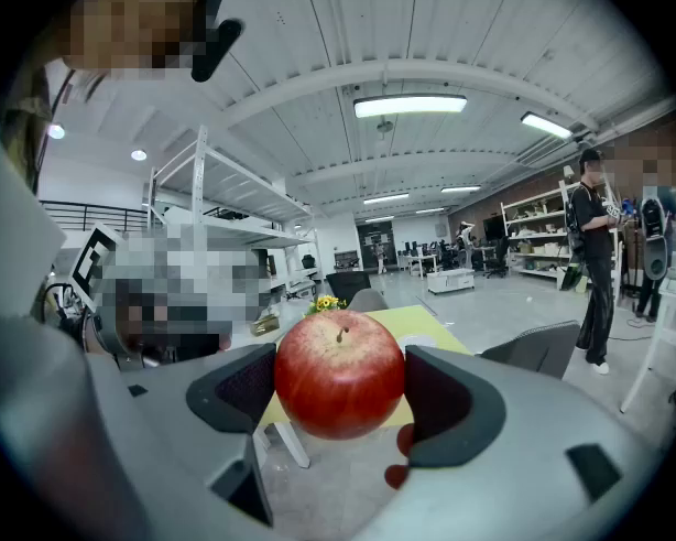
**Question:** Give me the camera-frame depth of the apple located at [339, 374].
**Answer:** 0.07 m

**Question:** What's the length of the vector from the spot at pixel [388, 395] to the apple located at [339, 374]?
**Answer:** 0.03 m

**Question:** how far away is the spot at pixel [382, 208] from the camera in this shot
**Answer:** 5.39 m

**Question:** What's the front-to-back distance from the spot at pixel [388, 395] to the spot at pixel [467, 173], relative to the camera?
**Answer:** 3.30 m

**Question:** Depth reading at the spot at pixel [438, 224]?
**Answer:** 5.01 m

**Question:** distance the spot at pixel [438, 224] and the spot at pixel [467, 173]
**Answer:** 1.93 m

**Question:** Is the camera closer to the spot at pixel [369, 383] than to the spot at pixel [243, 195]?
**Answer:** yes

